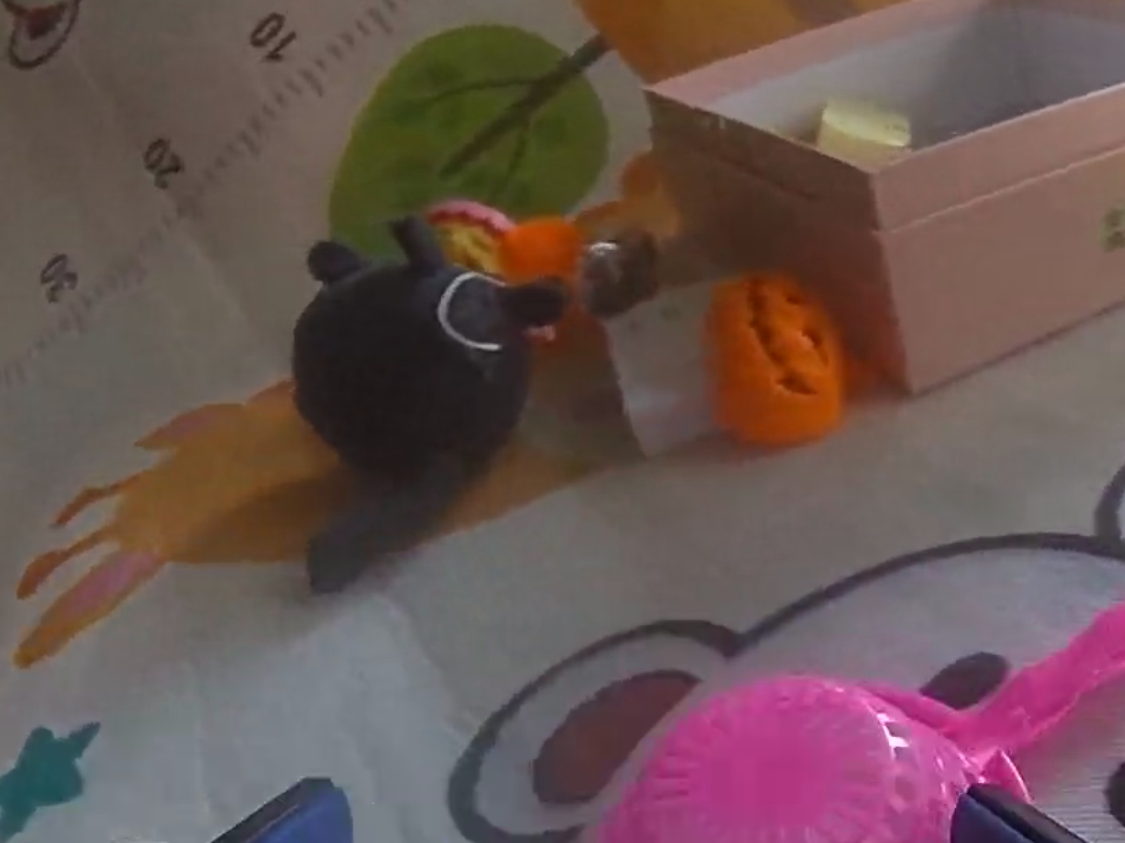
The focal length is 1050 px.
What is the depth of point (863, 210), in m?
0.267
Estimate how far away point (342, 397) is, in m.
0.311
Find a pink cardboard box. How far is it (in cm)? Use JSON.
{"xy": [1097, 140], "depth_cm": 26.6}
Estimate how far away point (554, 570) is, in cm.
28.1
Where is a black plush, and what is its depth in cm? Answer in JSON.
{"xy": [406, 353], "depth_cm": 29.9}
